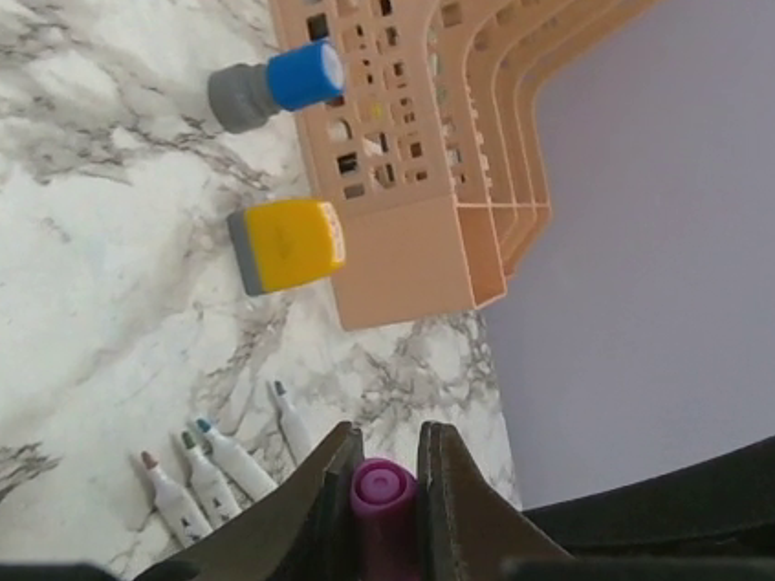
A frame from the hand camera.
**the blue cylinder at x=303, y=77, width**
2.6 cm

**For my depth test, please say which of the white pen at x=176, y=508 and the blue cylinder at x=303, y=77 is the farther object.**
the blue cylinder

**From end to end, how long is the blue cylinder at x=303, y=77?**
3.7 cm

